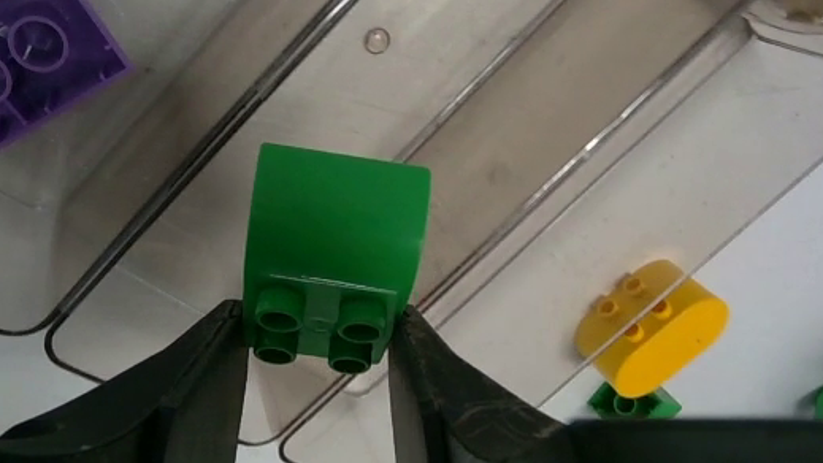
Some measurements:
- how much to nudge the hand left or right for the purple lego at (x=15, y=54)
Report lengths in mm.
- Left: 72 millimeters
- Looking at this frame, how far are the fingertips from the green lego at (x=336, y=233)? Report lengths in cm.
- Roughly 4.5 centimeters
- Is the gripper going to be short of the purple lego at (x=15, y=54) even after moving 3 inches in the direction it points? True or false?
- False
